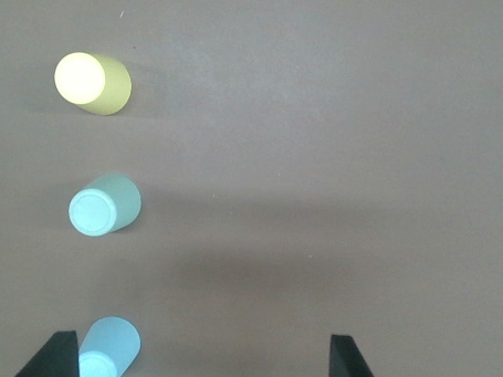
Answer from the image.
[INFO] the light blue cup seen at [106, 206] lateral offset from jaws (cm): left: 13.3
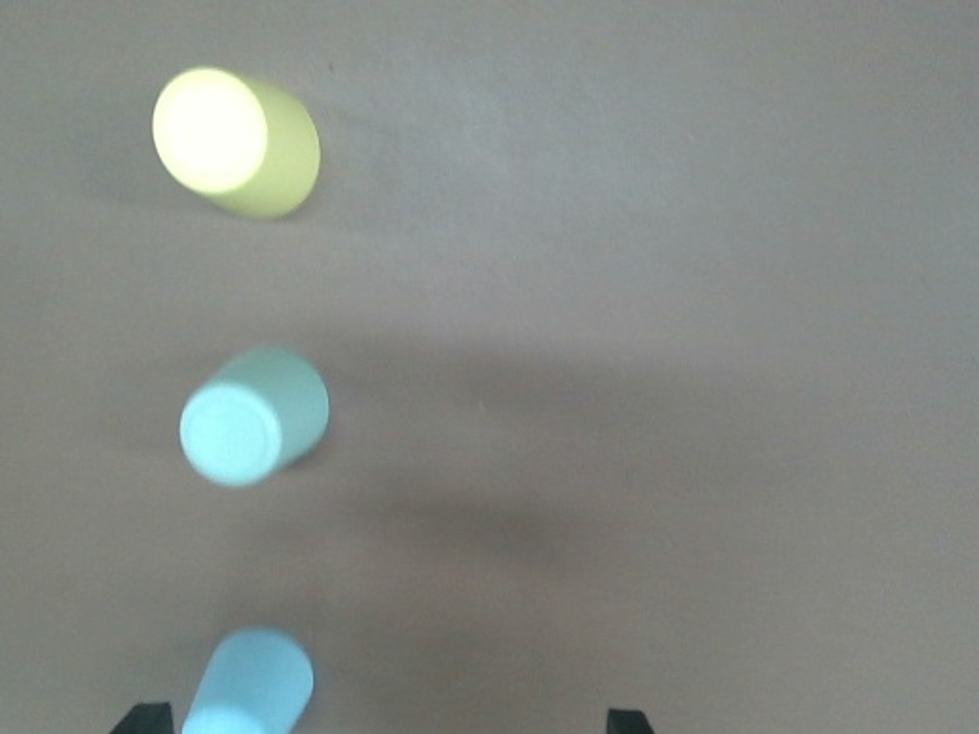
[INFO] the light blue cup seen at [260, 412] lateral offset from jaws (cm): left: 8.3
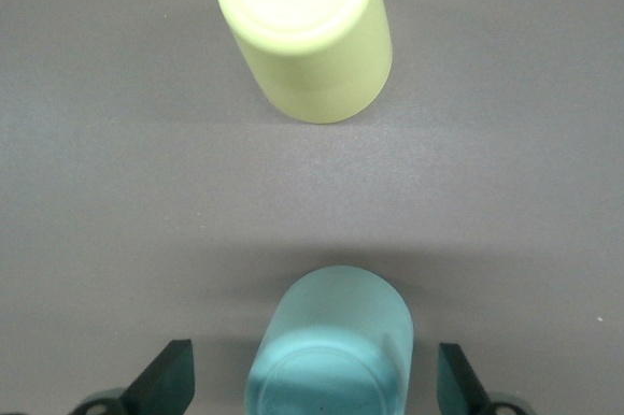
[INFO] the light blue cup seen at [328, 377] lateral offset from jaws (cm): right: 0.4
